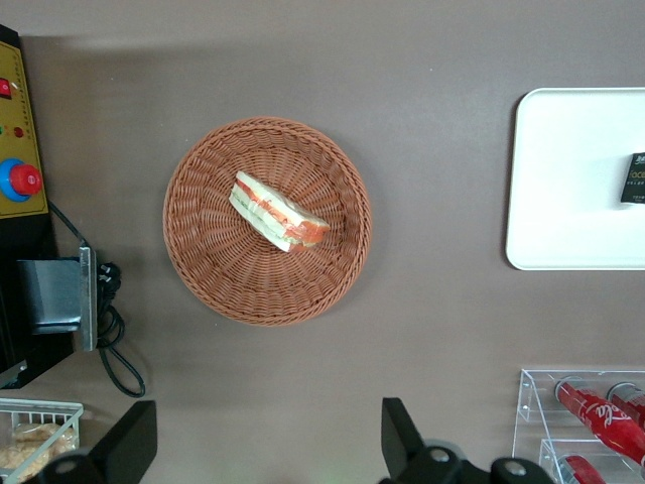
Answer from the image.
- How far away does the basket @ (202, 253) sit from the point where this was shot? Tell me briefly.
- Estimated at 58.2 cm.
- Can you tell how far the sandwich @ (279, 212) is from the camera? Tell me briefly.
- Somewhere near 48.6 cm.
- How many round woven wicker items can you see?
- Just one
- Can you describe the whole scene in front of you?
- A grey surface holds a round brown wicker basket with a sandwich in it, with a white tray carrying a small dark object to the right. A clear bin with red drink containers sits at the lower right, and a white wire basket of wrapped food is at the lower left. A black and yellow control box with a cable is on the left, and your black gripper fingers show at the bottom edge.
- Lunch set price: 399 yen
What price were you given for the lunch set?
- The lunch set costs 399 yen.
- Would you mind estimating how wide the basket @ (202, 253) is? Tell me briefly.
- Around 28.8 cm, I'd say.
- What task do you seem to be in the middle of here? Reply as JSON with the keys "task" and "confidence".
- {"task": "sorting or serving food and drink items among the containers on the table", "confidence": "low"}
